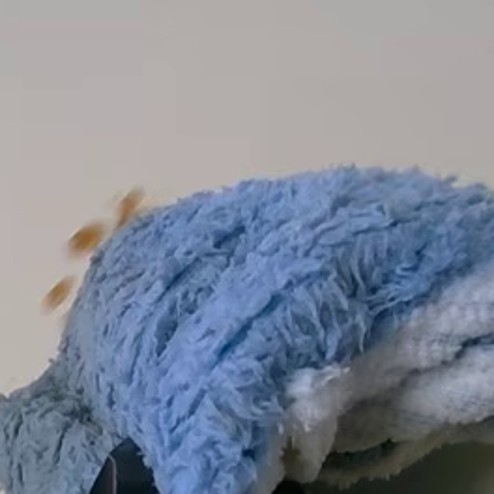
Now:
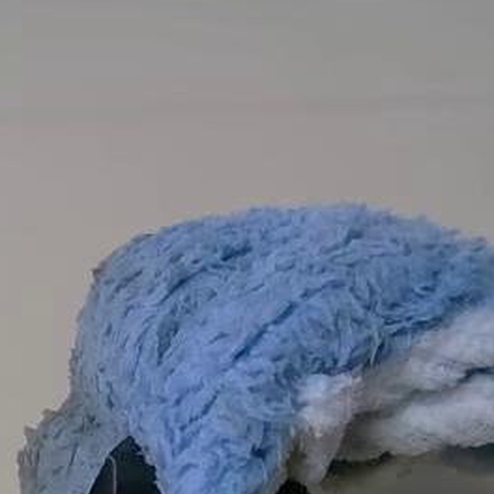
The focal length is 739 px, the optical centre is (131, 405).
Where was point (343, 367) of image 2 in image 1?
moved
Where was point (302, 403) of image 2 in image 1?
moved
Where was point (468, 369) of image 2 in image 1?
moved
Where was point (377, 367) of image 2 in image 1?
moved
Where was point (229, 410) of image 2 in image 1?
moved
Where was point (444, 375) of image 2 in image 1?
moved
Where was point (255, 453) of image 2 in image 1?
moved
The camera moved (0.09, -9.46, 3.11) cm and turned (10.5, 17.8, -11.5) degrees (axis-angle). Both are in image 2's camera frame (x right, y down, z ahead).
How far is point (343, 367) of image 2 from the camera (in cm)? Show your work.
Match in image 1: it moved, so can't triangulate
Estimated depth ~ 9.3 cm
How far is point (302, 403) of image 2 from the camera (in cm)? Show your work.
Match in image 1: it moved, so can't triangulate
Estimated depth ~ 9.2 cm
